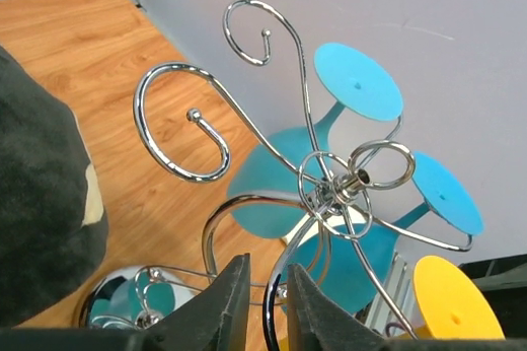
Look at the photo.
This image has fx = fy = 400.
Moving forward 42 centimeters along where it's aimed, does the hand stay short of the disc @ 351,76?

No.

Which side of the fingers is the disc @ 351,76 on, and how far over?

Right by 2.2 inches.

